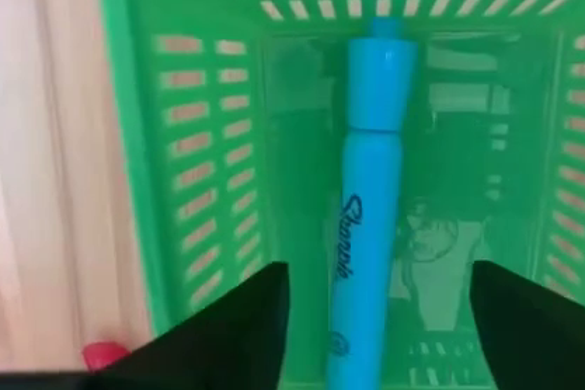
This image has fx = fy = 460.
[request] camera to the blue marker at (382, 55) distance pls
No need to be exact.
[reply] 11 centimeters
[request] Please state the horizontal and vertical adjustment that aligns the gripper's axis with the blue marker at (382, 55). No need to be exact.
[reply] Left 0 centimeters and up 5 centimeters
